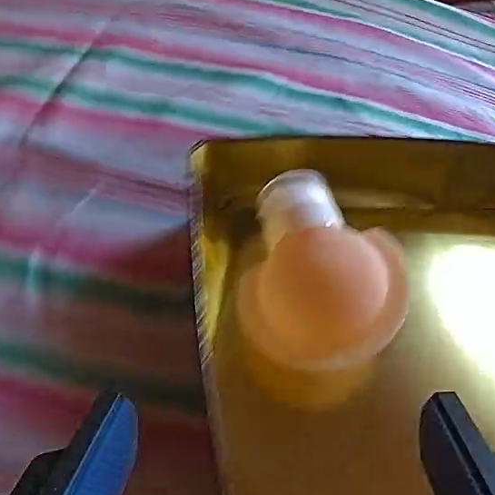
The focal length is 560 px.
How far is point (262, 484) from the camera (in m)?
0.216
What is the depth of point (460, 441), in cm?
9.4
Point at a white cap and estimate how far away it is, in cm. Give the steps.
Location: (296, 201)
Edge pixels: (259, 217), (332, 193)
Span in the image = √((332 - 259)² + (217 - 193)²) = 77 px
Actual span ≈ 3.6 cm
Depth = focal length × actual span / span in the image = 560 × 3.6 / 77 = 26.2 cm
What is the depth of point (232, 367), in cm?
24.6
